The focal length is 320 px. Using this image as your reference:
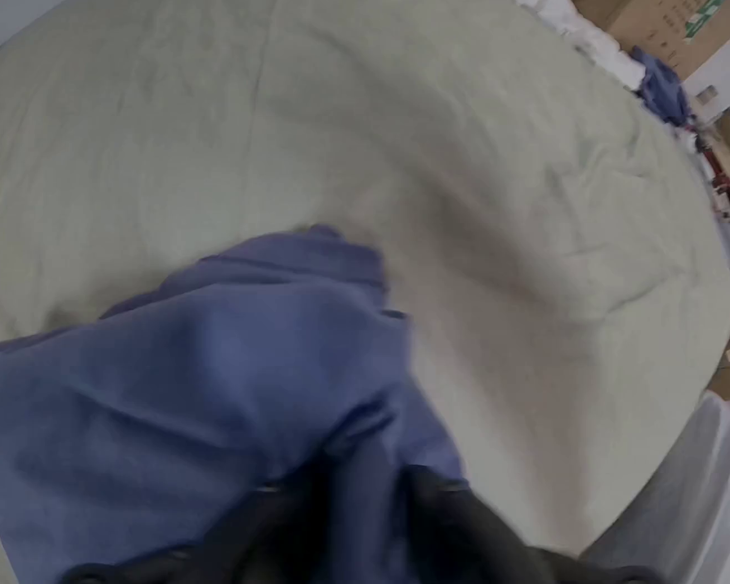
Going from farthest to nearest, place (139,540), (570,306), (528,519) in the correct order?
(570,306), (528,519), (139,540)

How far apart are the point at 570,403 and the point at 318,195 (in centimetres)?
18.8

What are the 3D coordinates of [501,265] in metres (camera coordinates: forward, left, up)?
(0.173, -0.079, 0.017)

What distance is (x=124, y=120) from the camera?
16.1 centimetres

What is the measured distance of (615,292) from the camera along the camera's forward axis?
19.2 centimetres

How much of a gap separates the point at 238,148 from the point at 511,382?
0.661 feet

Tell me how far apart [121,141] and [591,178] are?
1.208ft

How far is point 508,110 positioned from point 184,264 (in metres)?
0.270

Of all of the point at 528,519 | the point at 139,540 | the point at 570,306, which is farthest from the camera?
the point at 570,306

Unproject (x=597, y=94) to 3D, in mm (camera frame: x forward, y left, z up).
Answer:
(316, -325, 294)

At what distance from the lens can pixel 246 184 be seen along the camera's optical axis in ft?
0.519

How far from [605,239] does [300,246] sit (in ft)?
0.761

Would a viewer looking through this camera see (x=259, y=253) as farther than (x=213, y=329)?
Yes

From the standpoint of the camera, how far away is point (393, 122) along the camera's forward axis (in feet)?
0.634

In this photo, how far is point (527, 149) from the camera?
0.216 meters

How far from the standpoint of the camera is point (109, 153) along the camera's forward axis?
151mm

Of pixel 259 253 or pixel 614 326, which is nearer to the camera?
pixel 259 253

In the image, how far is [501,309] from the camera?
16.5 cm

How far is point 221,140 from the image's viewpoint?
16.5 centimetres

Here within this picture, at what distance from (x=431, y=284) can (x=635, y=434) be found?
19.7cm

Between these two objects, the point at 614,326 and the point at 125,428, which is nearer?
the point at 125,428

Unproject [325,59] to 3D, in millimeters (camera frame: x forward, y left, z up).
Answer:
(207, 30, 184)

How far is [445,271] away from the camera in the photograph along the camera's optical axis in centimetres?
16.4
